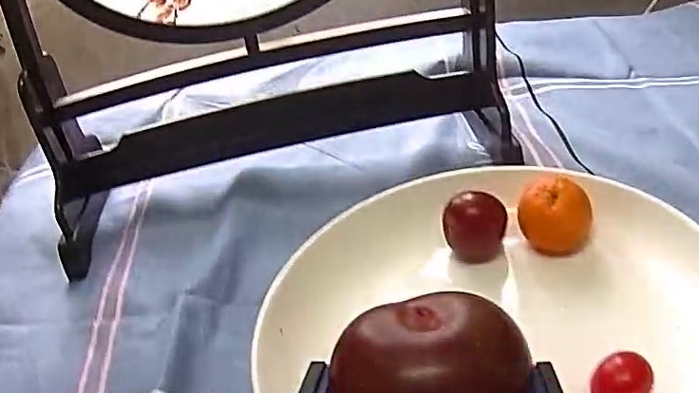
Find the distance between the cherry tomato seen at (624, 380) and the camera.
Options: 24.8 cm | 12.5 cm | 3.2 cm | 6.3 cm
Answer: 24.8 cm
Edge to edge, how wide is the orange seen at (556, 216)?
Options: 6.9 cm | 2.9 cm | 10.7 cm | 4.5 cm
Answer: 4.5 cm
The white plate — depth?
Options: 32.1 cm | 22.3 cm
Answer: 32.1 cm
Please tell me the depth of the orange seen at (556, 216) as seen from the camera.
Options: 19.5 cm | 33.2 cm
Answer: 33.2 cm
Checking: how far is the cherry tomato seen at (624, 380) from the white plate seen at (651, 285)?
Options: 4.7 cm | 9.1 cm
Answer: 9.1 cm
